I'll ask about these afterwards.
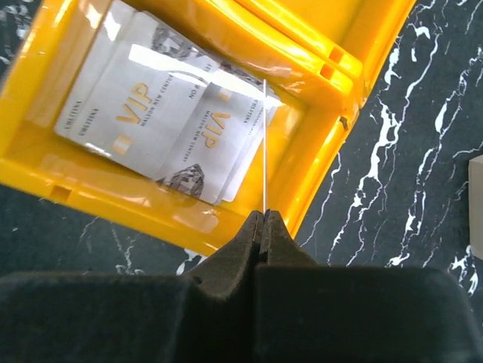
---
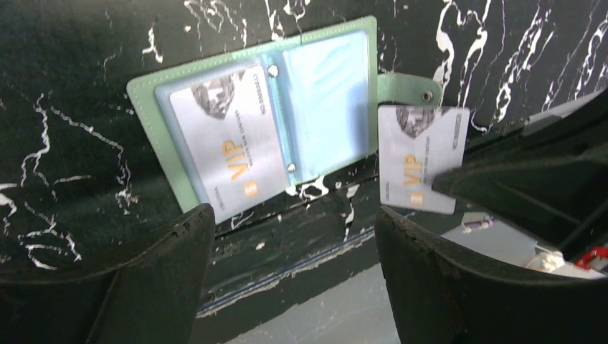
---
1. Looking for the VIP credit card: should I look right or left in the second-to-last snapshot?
Left
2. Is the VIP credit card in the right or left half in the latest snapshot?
Right
